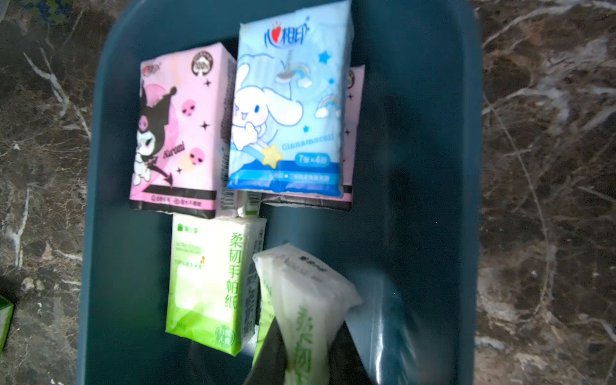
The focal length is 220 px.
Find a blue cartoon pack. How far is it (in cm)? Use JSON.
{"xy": [294, 51], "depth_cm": 9.2}
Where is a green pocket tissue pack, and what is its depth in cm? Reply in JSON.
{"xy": [212, 277], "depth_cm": 12.6}
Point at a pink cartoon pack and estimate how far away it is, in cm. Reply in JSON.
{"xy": [180, 167], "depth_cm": 10.0}
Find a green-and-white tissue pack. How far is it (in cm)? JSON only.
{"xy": [313, 295], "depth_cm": 8.2}
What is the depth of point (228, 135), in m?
0.102
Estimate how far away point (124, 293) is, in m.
0.115
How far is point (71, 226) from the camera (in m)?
0.193
